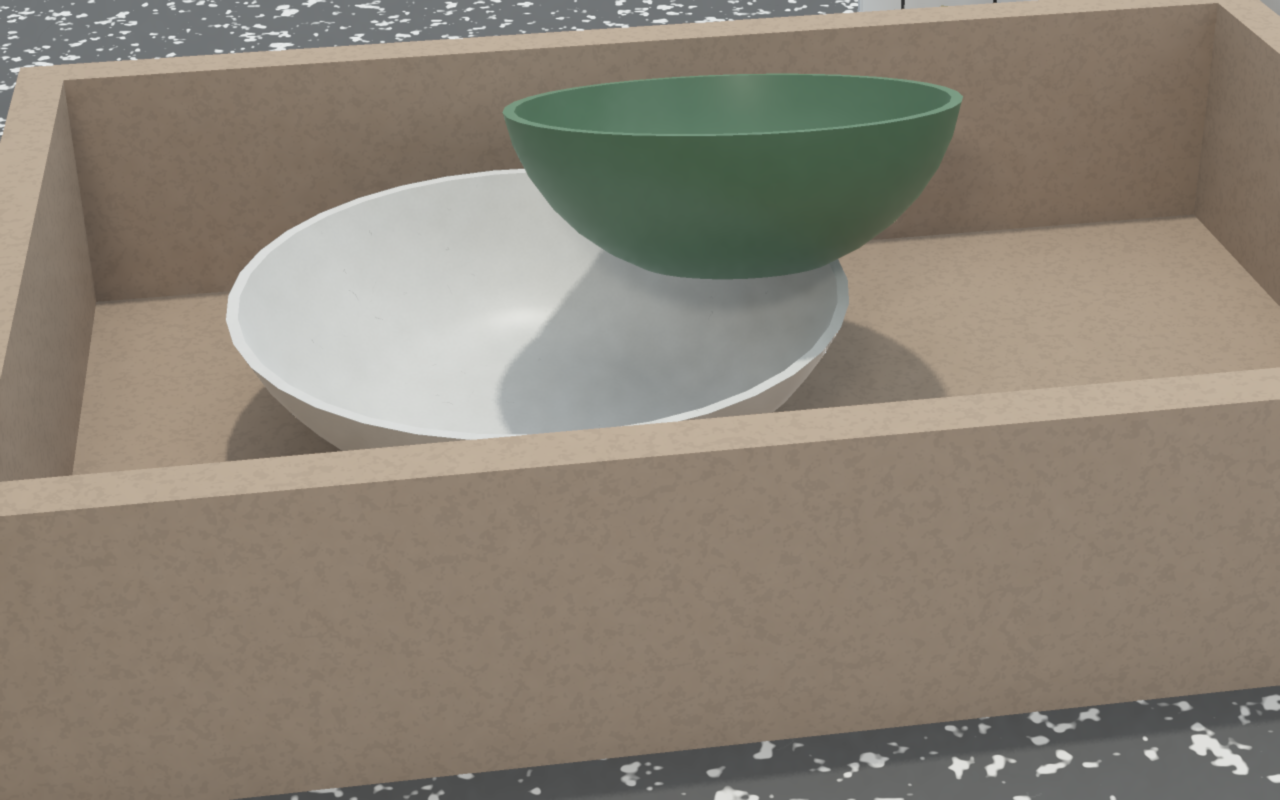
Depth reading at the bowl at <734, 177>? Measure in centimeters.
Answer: 52.8
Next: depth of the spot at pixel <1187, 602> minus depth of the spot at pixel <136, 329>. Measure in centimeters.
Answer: -17.5
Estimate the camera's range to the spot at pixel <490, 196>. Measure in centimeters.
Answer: 65.2
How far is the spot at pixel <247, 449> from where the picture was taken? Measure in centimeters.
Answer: 59.5
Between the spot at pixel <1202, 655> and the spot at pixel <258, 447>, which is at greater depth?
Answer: spot at pixel <258, 447>
